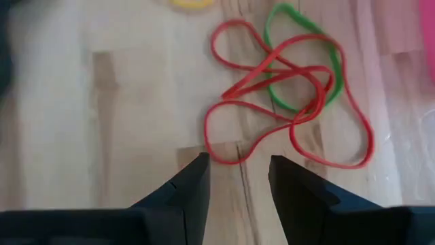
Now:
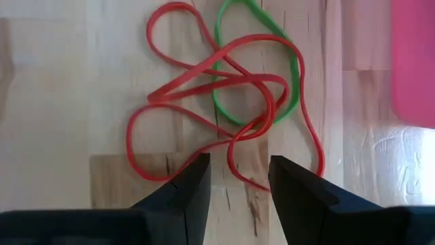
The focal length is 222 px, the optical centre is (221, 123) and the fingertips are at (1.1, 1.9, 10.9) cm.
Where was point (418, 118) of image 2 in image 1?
out of view
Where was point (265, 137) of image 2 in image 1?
[317, 120]
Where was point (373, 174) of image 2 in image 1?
[424, 147]
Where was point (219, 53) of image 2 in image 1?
[273, 54]
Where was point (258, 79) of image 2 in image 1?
[306, 71]
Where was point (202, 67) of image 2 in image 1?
[259, 67]
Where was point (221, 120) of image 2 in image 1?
[277, 109]
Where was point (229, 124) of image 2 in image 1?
[285, 111]
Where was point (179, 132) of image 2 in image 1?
[244, 122]
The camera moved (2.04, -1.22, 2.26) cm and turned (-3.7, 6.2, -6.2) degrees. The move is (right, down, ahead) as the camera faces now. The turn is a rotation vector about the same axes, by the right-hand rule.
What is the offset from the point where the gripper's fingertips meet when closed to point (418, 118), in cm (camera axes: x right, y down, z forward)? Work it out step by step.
Match in image 1: out of view, so can't triangulate
Depth by eye ≈ 12.8 cm
Right of the camera = (x - centre x) * depth / focal length = (418 - 221) * 12.8 / 222 = 11.4 cm
Down from the camera = (y - centre y) * depth / focal length = (118 - 123) * 12.8 / 222 = -0.3 cm
Offset = (right, down, depth) - fingertips = (11.4, -0.3, 12.8) - (1.1, 1.9, 10.9) = (10.3, -2.2, 1.9) cm
Between the fingers? no
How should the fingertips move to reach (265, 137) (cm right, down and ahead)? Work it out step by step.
Match in image 1: (317, 120)
Lens distortion: small
With the camera's turn undone = (317, 120) rotated by (3.7, -6.2, 6.2) degrees = (290, 115)
Disparity in x = 290 - 265 = 25 px
Pixels from centre = 290 - 221 = 69 px
Depth = (focal length * move right - pixels from centre * move ahead) / disparity = (222 * 2.04 - 69 * 2.26) / 25 = (452.88 - 155.94) / 25 = 296.94 / 25 = 11.9 cm
Right of the camera = (x - centre x) * depth / focal length = (265 - 221) * 11.9 / 222 = 2.4 cm
Down from the camera = (y - centre y) * depth / focal length = (137 - 123) * 11.9 / 222 = 0.8 cm
Offset = (right, down, depth) - fingertips = (2.4, 0.8, 11.9) - (1.1, 1.9, 10.9) = (1.3, -1.1, 1.0) cm
Between the fingers? maybe
